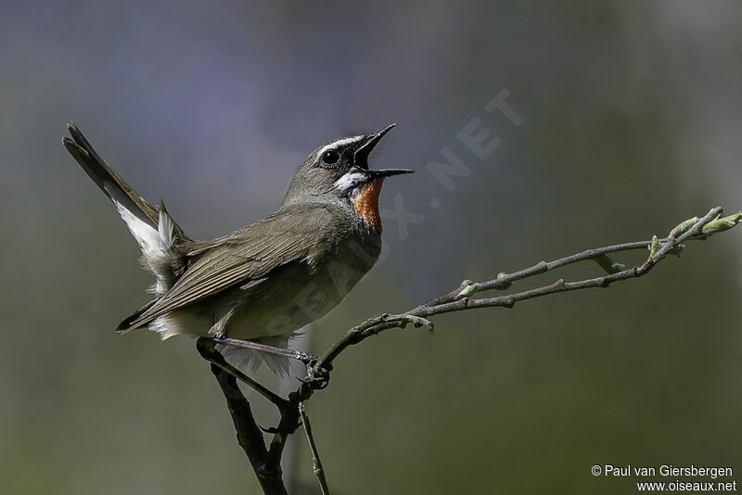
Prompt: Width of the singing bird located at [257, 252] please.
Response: Around 1.7 inches

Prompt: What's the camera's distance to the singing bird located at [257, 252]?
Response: Around 11.9 inches

